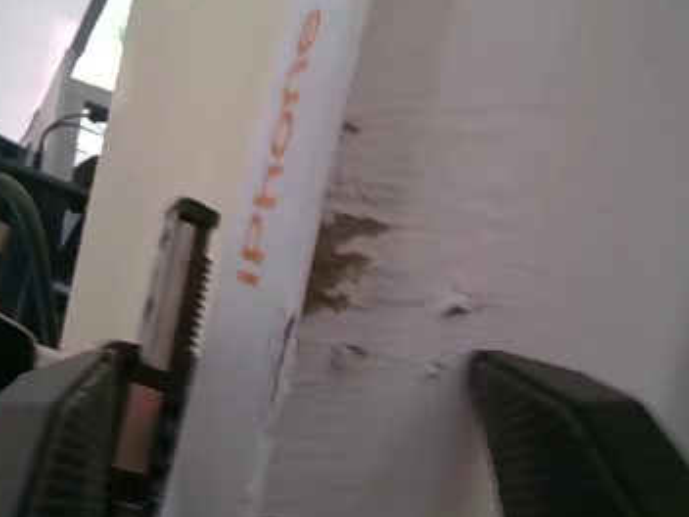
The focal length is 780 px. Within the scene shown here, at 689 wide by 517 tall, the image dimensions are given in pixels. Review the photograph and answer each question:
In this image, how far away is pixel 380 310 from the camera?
9.4cm

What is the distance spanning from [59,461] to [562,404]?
50 mm

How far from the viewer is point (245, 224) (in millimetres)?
107

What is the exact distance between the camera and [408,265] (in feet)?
0.32

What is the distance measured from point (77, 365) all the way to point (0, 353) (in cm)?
7.9

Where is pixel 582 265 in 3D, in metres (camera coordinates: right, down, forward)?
(0.031, 0.001, 0.108)

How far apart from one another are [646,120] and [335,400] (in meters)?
0.06

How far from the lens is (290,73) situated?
105mm

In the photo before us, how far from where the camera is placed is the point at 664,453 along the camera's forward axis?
0.07 m

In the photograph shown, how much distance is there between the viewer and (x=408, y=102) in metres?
0.10

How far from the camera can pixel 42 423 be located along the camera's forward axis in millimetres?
69

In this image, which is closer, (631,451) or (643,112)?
(631,451)

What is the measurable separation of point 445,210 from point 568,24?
0.03 metres

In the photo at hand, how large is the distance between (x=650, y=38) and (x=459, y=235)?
38 millimetres

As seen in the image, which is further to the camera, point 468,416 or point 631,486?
point 468,416

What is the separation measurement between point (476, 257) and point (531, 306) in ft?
0.03

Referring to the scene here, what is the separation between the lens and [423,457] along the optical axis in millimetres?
100

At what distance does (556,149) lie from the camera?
106mm

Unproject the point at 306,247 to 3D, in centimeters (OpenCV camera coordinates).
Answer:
(-0.5, -0.1, 9.0)

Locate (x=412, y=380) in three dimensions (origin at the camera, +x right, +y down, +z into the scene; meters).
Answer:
(0.008, 0.015, 0.098)

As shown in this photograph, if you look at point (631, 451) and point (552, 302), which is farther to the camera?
point (552, 302)
